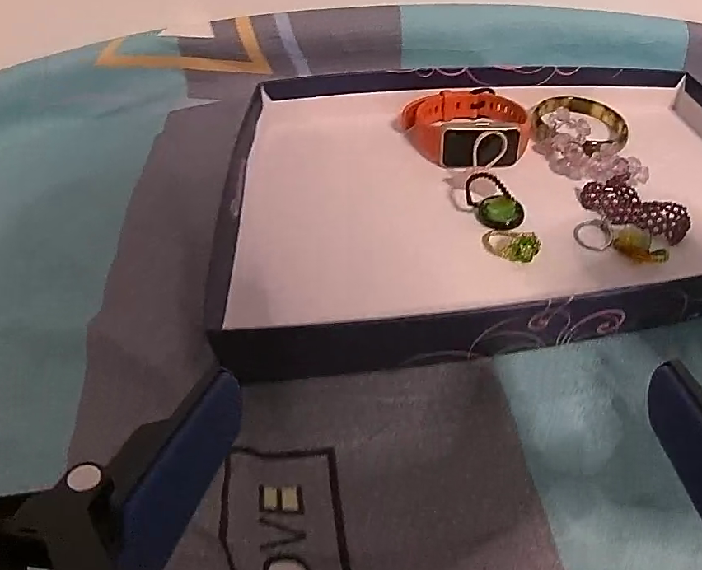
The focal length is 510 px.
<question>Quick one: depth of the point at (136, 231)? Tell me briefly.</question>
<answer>Looking through the camera, the point at (136, 231) is about 9.7 in away.</answer>
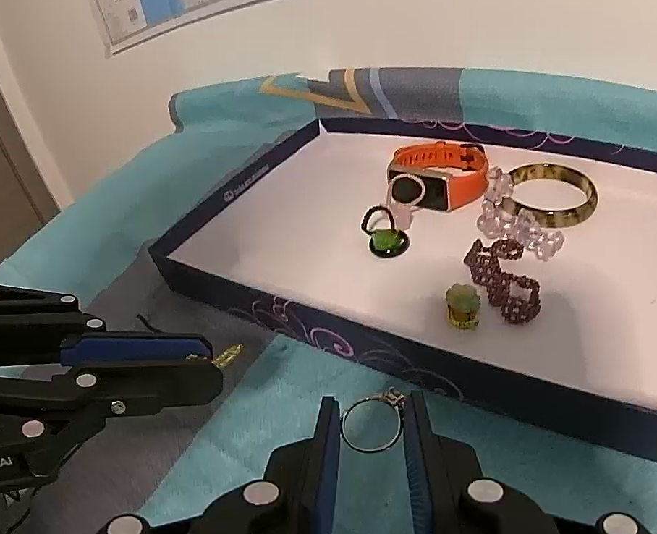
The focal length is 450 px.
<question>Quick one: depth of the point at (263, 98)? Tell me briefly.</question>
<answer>Looking through the camera, the point at (263, 98) is about 19.2 in away.</answer>
